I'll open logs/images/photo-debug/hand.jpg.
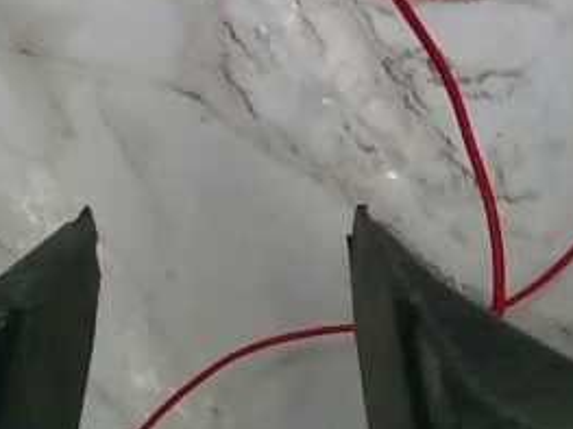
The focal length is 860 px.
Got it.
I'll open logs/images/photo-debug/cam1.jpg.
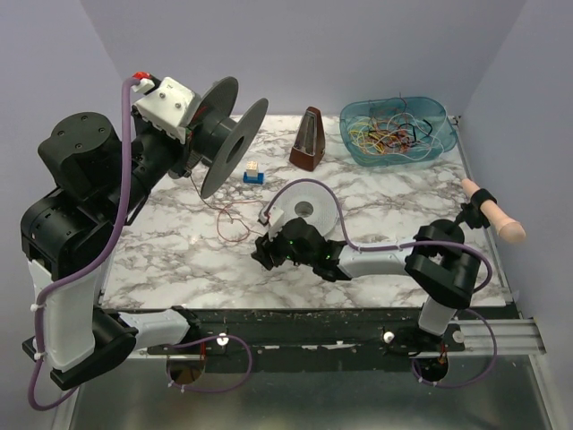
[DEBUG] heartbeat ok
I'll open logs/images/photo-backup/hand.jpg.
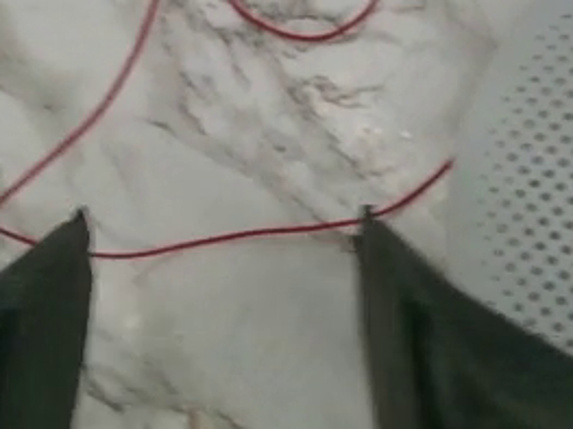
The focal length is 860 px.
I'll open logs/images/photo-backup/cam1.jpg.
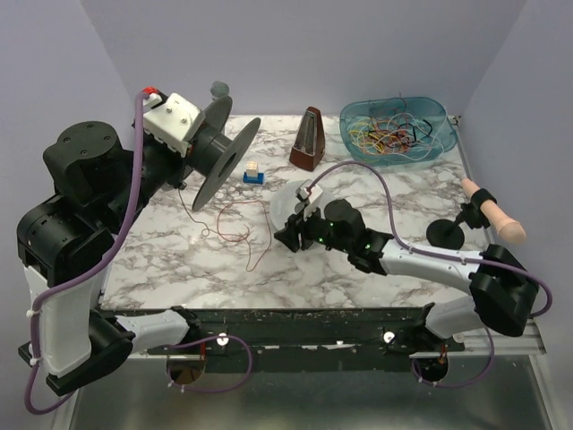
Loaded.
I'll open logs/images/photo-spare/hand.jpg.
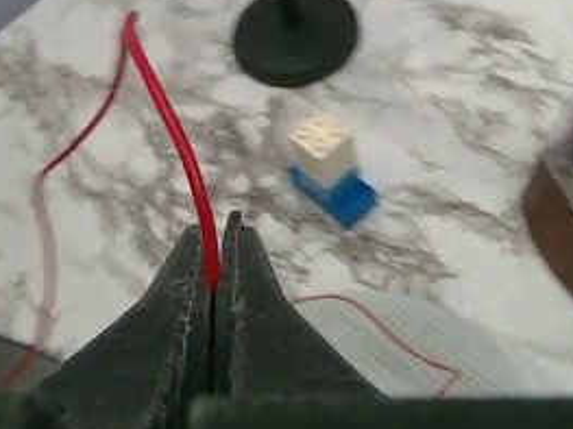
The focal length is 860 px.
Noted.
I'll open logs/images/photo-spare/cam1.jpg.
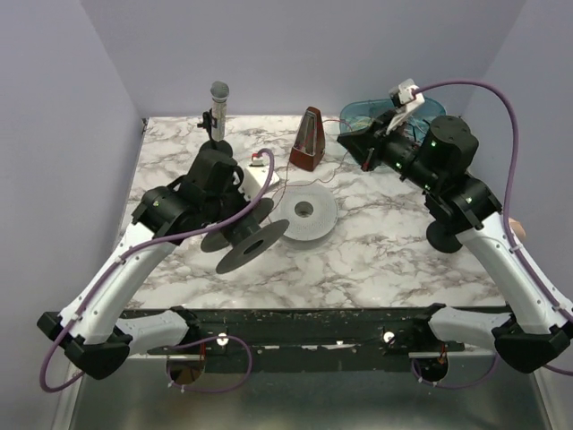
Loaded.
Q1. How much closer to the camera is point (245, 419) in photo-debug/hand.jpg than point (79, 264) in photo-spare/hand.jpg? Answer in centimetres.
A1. 44.9 cm

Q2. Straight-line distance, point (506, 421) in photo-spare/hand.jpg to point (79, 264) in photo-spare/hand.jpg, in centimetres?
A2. 65.6 cm

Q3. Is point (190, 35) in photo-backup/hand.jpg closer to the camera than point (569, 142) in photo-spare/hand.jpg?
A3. Yes

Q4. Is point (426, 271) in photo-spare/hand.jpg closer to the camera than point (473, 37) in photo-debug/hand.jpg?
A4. No

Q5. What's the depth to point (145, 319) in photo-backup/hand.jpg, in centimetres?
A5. 31.6 cm

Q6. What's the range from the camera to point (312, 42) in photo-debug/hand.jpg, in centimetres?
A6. 23.0 cm

